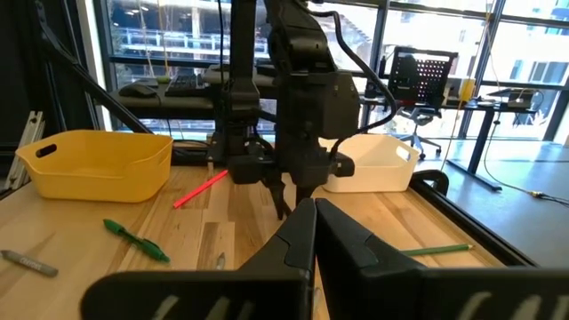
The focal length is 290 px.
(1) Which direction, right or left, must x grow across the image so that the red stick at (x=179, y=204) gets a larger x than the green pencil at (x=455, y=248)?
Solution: Left
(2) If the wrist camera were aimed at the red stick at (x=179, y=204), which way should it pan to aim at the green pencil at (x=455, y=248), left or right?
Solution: Right
